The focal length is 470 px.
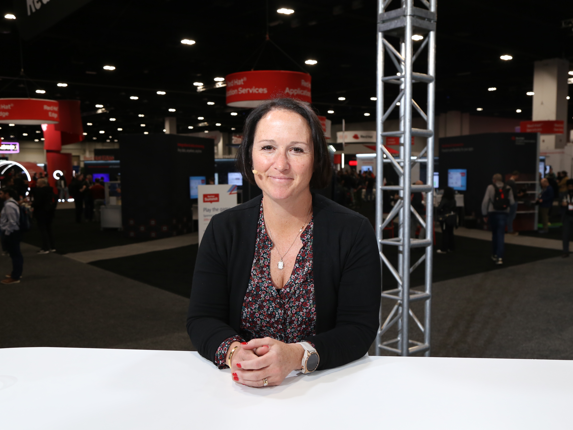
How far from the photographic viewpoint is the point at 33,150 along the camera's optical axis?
114 feet

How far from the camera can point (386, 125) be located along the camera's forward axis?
2353 cm

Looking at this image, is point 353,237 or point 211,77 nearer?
point 353,237

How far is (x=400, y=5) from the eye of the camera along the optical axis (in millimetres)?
8298

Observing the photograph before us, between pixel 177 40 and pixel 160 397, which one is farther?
pixel 177 40

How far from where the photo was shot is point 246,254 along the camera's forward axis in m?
1.37

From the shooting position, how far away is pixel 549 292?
18.7 ft

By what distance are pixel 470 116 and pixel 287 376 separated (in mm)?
24259

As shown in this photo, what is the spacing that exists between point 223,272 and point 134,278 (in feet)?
18.5

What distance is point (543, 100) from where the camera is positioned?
42.9 feet

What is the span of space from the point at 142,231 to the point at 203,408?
987 cm

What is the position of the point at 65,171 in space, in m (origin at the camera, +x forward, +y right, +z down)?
(19.38, -9.09, -1.80)

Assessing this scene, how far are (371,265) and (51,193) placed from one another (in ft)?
27.3

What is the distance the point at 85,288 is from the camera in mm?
6078

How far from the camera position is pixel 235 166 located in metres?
1.55

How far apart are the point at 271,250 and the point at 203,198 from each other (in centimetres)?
462

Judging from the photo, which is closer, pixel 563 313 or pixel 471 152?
pixel 563 313

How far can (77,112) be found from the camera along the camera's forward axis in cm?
1427

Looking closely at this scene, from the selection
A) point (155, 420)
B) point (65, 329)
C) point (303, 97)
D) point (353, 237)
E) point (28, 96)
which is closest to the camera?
point (155, 420)

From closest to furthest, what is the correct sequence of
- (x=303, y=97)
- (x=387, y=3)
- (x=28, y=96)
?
(x=387, y=3) → (x=303, y=97) → (x=28, y=96)

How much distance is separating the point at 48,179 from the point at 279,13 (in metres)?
13.5

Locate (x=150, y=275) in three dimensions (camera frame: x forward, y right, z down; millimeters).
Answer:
(6811, -1977, 873)

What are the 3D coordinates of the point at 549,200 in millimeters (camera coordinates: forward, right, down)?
(10543, 5938, -331)
